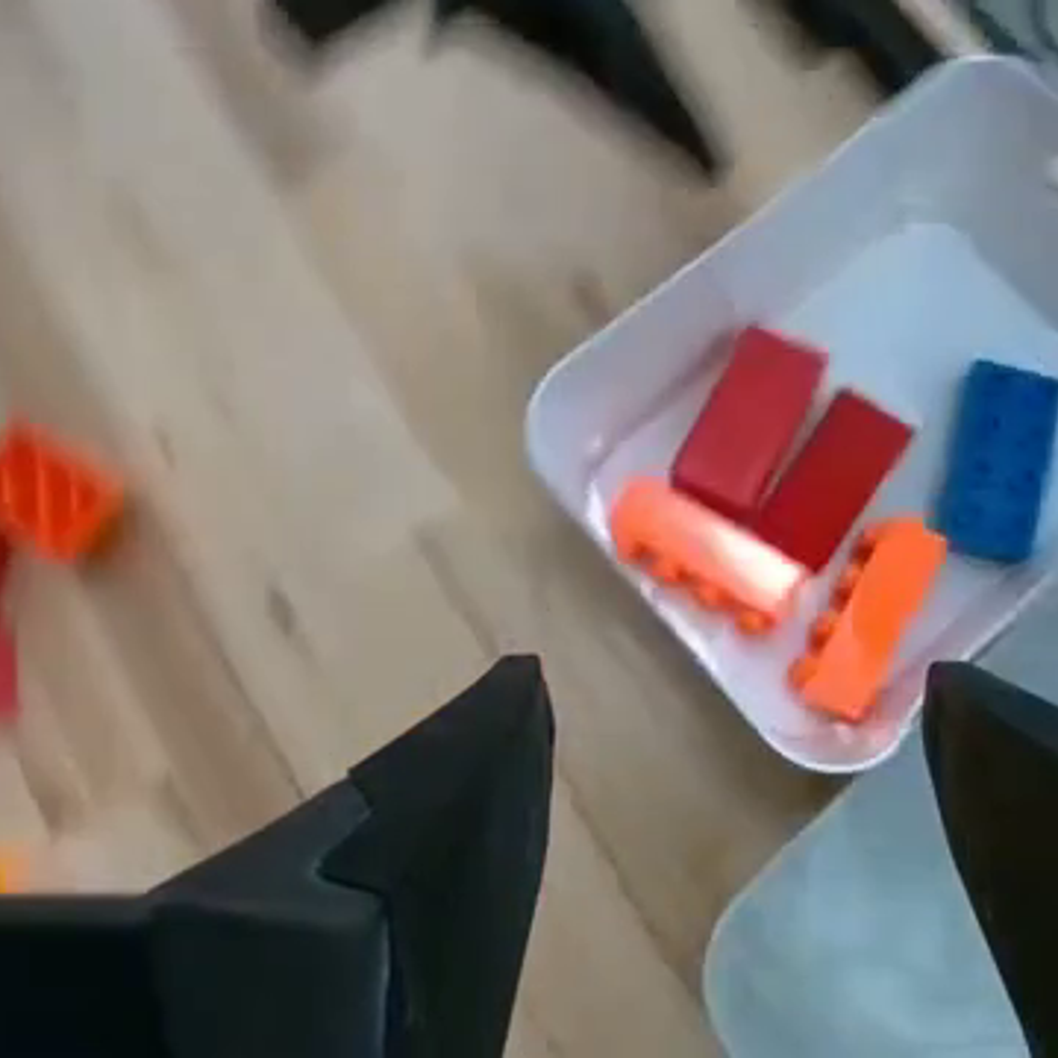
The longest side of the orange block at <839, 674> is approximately 2.7 inches.
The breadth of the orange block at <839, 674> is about 1.0 inches.
